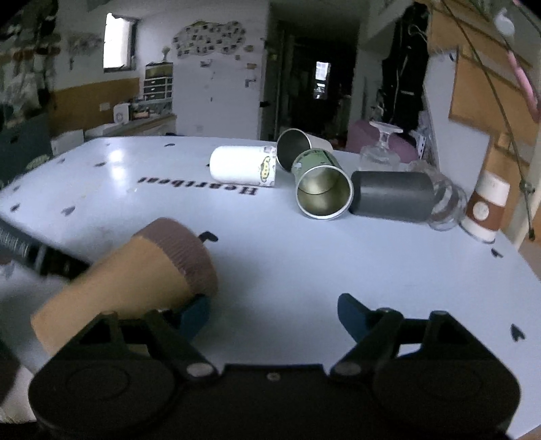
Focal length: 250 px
(1) Checking: how far is the green printed tin cup at [321, 186] from my camera right now?
Solution: About 31.2 centimetres
(2) Distance from the dark grey cup at [392, 196] to the white can-shaped cup at [241, 166]?
Solution: About 21.4 centimetres
(3) Please determine how far apart the white-and-brown cup at [485, 208] and the steel cup at [294, 147] are.
Solution: About 33.9 centimetres
(4) Is the dark grey cup at [392, 196] further away from the camera than the steel cup at [294, 147]? Write 1 for yes and 0 for no.
Solution: 0
